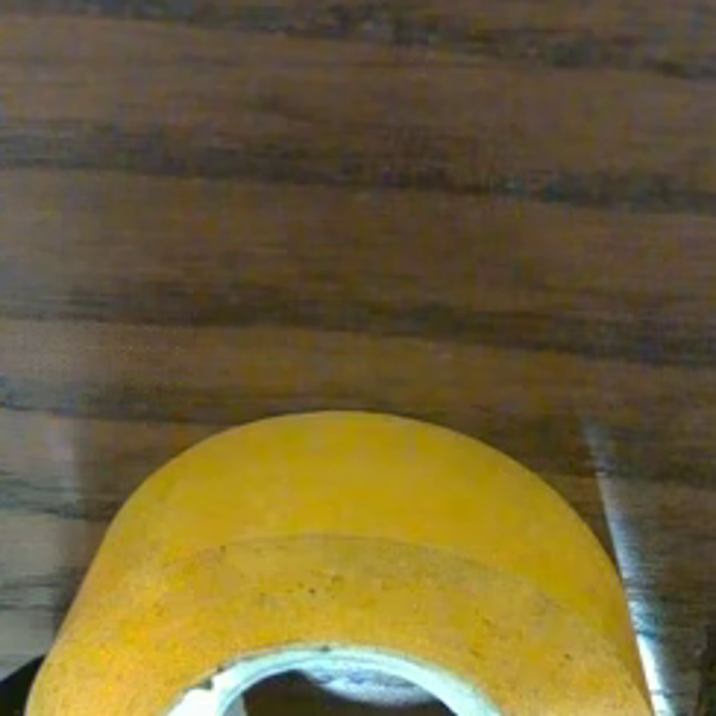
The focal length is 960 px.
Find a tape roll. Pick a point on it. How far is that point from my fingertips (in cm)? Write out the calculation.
Where the fingertips would meet: pixel (379, 708), depth ≈ 9.5 cm
Tape roll: pixel (338, 544), depth ≈ 6.5 cm
Forward = object depth - fingertip depth = 6.5 - 9.5 = -3.0 cm
Right of the fingertips ≈ -0.2 cm
Down from the fingertips ≈ -2.2 cm
Total distance = sqrt(forward^2 + right^2 + down^2) = sqrt((-3.0)^2 + (-0.2)^2 + (-2.2)^2) = 3.7 cm
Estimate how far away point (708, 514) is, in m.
0.085
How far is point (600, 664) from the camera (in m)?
0.068
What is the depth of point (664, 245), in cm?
7.5
